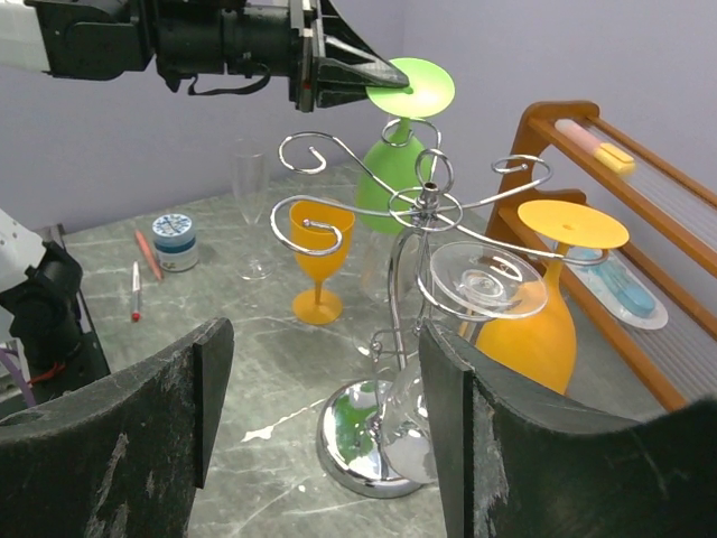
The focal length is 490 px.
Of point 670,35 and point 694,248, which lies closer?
point 694,248

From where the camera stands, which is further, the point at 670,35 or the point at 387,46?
the point at 387,46

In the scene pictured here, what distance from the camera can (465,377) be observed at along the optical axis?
0.094 metres

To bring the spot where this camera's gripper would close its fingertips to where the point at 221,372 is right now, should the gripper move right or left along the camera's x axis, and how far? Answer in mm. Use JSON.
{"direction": "left", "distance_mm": 28}

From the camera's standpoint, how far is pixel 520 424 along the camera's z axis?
0.066 meters

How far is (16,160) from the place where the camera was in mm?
720

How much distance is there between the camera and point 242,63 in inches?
15.63

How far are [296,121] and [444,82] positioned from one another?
60.6 centimetres

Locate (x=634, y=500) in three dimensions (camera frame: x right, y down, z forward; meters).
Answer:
(0.026, 0.022, 0.046)

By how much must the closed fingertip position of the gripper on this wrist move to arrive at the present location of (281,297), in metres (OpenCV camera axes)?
(-0.108, 0.025, 0.590)

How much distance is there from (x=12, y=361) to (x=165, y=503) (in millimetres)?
626

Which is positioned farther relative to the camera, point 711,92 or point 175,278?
point 175,278

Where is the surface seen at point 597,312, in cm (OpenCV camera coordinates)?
(26.4, 4.8, 54.3)

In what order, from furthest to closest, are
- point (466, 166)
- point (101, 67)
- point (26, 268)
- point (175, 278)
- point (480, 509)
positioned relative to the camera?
1. point (466, 166)
2. point (175, 278)
3. point (26, 268)
4. point (101, 67)
5. point (480, 509)

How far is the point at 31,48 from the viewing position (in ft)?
1.191

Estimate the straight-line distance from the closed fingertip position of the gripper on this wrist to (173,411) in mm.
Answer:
60

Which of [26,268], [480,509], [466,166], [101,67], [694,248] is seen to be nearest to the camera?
[480,509]

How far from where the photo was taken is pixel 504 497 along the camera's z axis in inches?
2.82

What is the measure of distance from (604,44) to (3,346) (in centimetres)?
90.6

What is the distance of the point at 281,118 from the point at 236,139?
100 mm

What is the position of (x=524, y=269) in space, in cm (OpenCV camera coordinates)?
(10.0, 0.0, 29.7)

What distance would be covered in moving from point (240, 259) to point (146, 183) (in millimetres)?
240

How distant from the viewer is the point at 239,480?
1.704 feet

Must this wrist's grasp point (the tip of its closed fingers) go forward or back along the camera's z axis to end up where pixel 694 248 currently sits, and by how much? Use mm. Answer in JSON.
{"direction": "forward", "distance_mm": 268}

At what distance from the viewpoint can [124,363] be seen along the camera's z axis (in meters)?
0.620

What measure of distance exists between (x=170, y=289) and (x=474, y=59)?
0.660 meters

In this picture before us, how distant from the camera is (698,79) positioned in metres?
0.609
